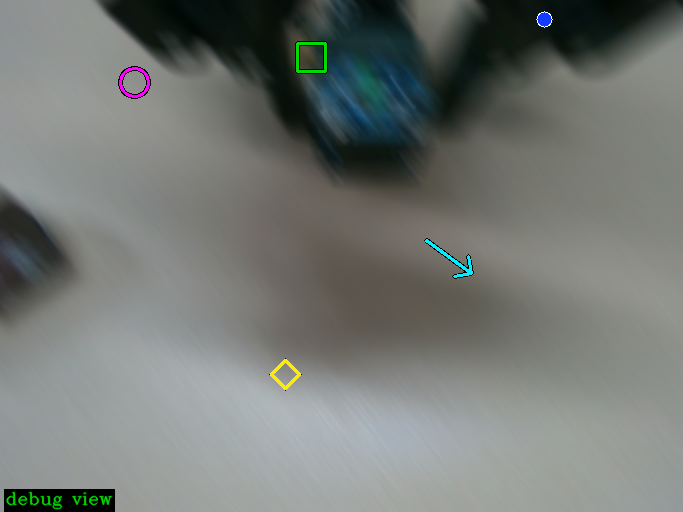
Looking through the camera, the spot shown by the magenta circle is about 15.6 centimeters away.
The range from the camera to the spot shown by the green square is 13.2 centimeters.
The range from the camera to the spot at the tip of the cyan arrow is 13.8 centimeters.
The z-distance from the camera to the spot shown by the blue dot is 10.3 centimeters.
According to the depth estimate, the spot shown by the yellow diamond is 12.9 centimeters from the camera.
